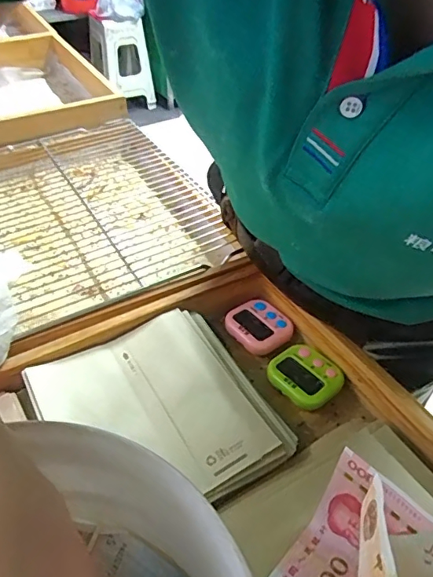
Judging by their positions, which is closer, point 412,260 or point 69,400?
point 412,260

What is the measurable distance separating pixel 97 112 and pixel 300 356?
52.0 cm

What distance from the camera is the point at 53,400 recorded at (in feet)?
1.364

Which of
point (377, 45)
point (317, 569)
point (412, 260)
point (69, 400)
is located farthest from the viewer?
point (69, 400)

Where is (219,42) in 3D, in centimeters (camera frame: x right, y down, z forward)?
(0.1, -11.6, 22.6)

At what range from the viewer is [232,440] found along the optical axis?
38.4 centimetres

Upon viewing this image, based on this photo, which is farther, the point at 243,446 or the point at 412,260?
the point at 243,446

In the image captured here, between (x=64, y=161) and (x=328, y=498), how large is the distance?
1.989 feet

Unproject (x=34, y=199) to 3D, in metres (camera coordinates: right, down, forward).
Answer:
(-0.275, -0.136, 0.715)

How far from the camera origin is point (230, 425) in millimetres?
394

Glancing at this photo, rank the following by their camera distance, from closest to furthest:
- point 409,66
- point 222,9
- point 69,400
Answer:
point 409,66, point 222,9, point 69,400

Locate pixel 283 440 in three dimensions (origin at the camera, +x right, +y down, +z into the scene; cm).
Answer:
(5.4, 12.3, 38.3)

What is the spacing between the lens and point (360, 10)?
0.622 ft

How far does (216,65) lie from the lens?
0.237 meters

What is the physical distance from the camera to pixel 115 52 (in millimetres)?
2417

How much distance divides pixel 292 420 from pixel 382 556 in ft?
0.936

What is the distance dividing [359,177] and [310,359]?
0.271 metres

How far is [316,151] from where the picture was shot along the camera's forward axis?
23.1cm

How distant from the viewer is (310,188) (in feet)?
0.810

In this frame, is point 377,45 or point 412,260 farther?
point 412,260

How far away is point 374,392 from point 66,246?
18.24 inches

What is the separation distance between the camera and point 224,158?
11.86 inches

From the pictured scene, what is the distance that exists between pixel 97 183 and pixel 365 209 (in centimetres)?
58.6
